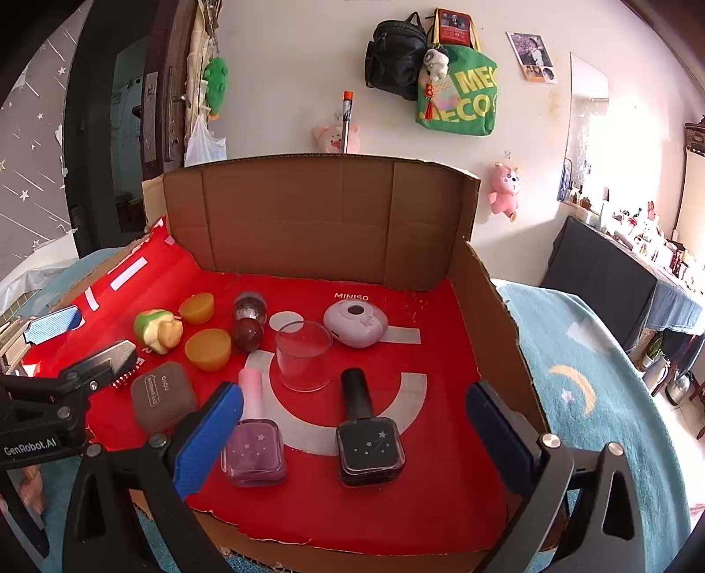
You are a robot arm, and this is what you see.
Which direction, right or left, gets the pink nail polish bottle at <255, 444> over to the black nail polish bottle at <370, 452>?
right
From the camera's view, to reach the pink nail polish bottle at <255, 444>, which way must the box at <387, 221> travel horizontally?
left
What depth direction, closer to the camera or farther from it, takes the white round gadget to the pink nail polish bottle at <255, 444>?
closer
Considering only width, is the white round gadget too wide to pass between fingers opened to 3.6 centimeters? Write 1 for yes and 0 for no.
1
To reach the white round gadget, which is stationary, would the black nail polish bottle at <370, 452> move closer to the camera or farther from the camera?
farther
